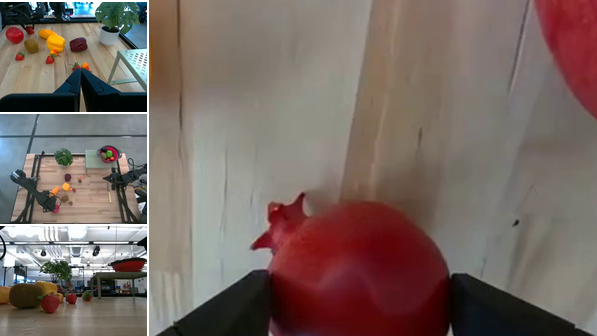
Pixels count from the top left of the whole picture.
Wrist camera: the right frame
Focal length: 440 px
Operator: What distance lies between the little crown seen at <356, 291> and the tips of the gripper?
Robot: 1.5 cm in a straight line.
